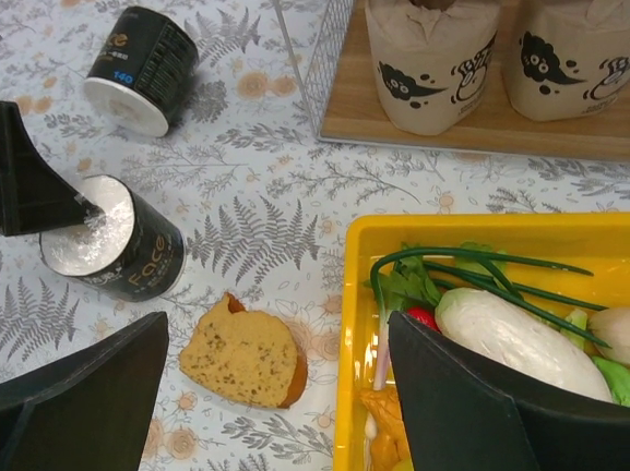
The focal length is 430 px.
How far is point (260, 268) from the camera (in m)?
0.44
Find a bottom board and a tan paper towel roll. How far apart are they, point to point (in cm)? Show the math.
Bottom board: pixel (354, 119), depth ~ 45.1 cm
Tan paper towel roll: pixel (431, 53), depth ~ 32.9 cm
Offset in the image plane ~ 4.1 cm
Depth offset = 45.1 - 32.9 = 12.2 cm
Straight-line distance = sqrt(offset in the image plane**2 + depth offset**2) = sqrt(4.1**2 + 12.2**2) = 12.9 cm
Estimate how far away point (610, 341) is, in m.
0.31
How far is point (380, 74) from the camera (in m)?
0.39
